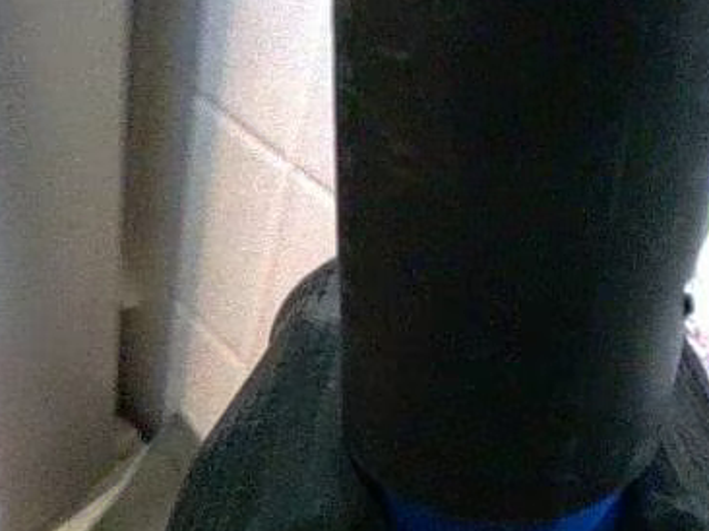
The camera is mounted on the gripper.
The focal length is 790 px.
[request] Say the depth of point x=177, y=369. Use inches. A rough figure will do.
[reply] 33 in
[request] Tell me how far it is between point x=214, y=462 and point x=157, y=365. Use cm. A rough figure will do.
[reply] 81 cm
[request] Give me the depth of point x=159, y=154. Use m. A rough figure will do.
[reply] 0.66 m
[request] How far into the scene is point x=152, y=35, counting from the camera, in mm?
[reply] 587 mm
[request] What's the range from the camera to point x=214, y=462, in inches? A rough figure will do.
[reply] 3 in
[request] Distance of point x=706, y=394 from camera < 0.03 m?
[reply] no
